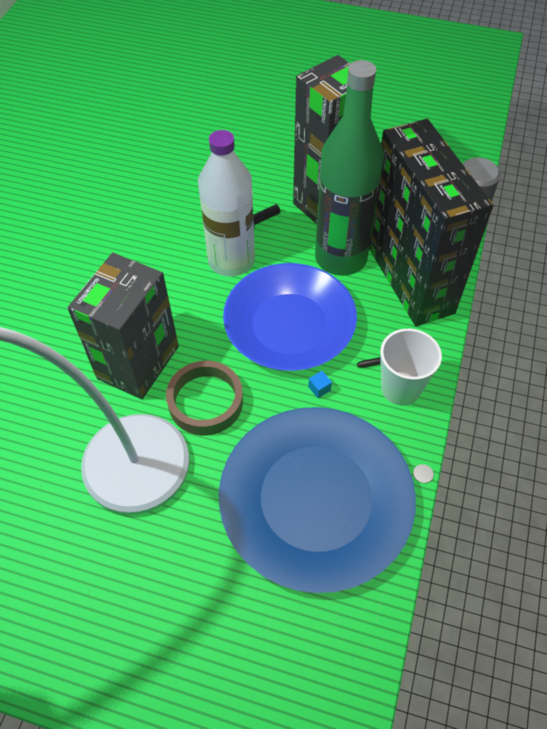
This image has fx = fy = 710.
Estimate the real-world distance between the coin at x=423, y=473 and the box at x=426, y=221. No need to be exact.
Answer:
294 mm
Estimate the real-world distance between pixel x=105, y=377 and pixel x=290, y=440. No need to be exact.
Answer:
246 mm
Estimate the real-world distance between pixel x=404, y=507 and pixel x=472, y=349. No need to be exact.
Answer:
1064 mm
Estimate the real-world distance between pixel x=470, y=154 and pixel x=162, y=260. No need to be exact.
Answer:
524 mm
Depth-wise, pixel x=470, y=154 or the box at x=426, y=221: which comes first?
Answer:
the box at x=426, y=221
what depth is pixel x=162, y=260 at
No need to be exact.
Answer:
1013 mm
